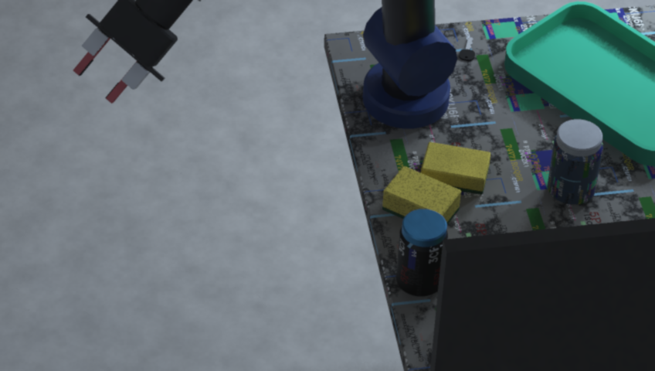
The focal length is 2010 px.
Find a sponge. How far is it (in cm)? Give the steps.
Position in the image: (457, 166)
Edge pixels: (423, 162), (486, 173)
Size in the image = sqrt((486 - 423)**2 + (173 - 162)**2) = 64 px
Physical size ~ 9.2 cm
Distance from the camera = focal length * physical size / size in the image = 2010 * 9.2 / 64 = 288.9 cm
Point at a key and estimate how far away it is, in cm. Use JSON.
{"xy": [467, 52], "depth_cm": 309.6}
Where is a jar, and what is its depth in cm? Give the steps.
Position in the image: (420, 252)
Edge pixels: (412, 295), (428, 210)
Size in the image = sqrt((428 - 412)**2 + (295 - 210)**2) = 86 px
Physical size ~ 12.3 cm
Distance from the camera = focal length * physical size / size in the image = 2010 * 12.3 / 86 = 287.5 cm
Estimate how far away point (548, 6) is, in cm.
423.9
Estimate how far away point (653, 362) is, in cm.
246.2
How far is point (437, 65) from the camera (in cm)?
291.4
